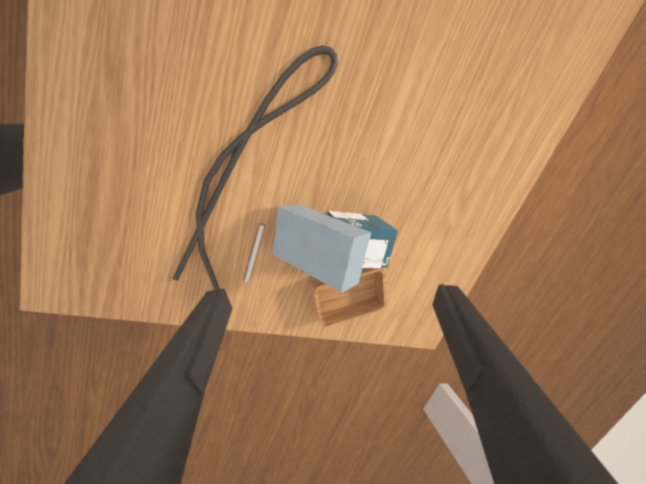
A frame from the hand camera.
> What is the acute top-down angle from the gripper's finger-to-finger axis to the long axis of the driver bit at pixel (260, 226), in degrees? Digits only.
68
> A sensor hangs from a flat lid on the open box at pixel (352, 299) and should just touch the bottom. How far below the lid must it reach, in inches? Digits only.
1.0
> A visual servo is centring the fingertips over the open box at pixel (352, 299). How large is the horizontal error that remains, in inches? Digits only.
7.1
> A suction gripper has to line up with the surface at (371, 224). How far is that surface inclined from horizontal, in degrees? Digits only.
89
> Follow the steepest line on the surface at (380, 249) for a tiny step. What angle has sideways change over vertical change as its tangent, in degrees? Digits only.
90
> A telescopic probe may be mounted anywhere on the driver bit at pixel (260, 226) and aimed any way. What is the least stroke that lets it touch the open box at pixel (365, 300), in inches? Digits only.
2.9
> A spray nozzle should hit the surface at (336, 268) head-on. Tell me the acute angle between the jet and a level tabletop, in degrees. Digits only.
34
